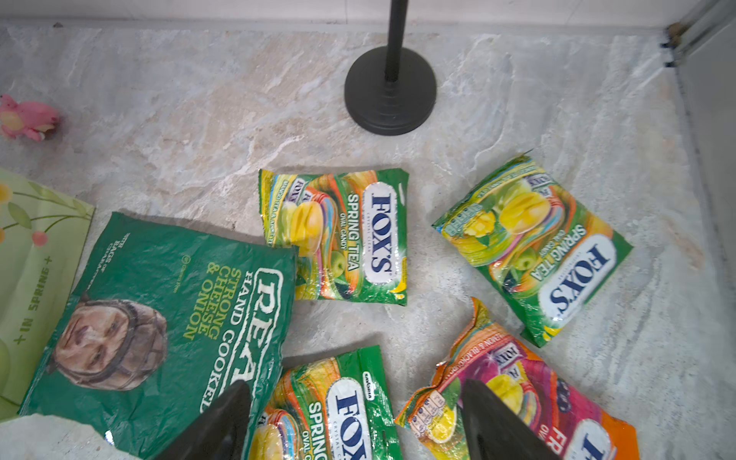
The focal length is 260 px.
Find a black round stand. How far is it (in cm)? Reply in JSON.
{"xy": [390, 91], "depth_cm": 31.0}
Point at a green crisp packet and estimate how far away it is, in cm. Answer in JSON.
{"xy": [166, 318], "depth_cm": 25.6}
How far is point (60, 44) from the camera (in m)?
0.374
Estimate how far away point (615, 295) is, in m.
0.264
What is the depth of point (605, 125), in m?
0.311
